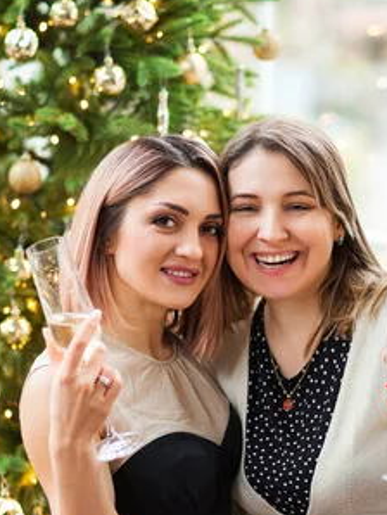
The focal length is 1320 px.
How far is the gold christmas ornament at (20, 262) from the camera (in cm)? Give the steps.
Edges: (15, 248), (26, 282)
True span: about 7.2 cm
Span in pixels = sqrt((26 - 15)^2 + (282 - 248)^2) = 36 px
Distance from the camera = focal length * true span / span in pixels = 1320 * 7.2 / 36 = 264.0 cm
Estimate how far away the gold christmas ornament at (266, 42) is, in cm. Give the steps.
Edges: (266, 28), (266, 61)
True span: about 7.4 cm
Span in pixels = 61 - 28 = 33 px
Distance from the camera = focal length * true span / span in pixels = 1320 * 7.4 / 33 = 296.0 cm
